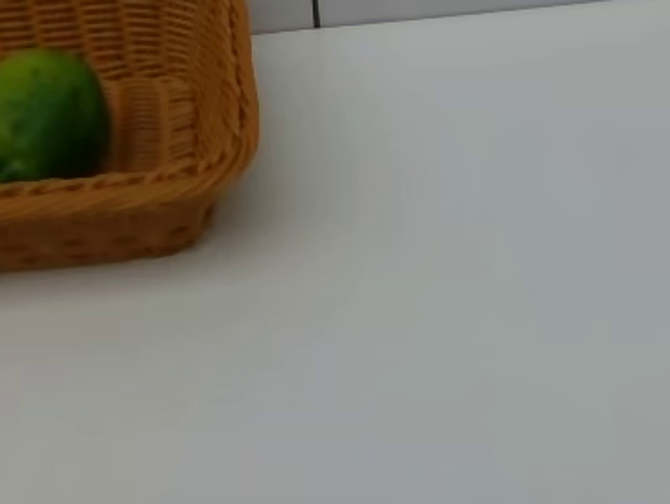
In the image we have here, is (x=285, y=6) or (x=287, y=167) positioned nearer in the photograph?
(x=287, y=167)

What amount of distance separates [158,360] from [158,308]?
3.1 centimetres

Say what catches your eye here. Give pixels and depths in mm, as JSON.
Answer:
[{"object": "tan basket", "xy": [6, 223], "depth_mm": 469}]

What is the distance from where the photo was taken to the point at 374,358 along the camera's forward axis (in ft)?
1.545

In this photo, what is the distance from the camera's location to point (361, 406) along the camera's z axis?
45.2 centimetres

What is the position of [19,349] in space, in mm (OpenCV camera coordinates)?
(-136, 42, 487)

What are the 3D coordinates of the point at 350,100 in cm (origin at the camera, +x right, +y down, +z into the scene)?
(0.9, -8.1, 61.1)

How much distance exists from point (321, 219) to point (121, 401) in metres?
0.137

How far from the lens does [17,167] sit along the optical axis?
20.37 inches

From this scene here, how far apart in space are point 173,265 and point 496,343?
15.5cm

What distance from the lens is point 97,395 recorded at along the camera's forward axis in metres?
0.465

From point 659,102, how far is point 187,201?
269mm

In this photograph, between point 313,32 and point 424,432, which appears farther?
point 313,32

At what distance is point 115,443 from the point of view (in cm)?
44.5

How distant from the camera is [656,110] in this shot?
1.934ft

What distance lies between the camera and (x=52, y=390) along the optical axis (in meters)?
0.469

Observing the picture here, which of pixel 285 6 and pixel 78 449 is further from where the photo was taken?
pixel 285 6

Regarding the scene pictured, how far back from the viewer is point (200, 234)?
0.525m
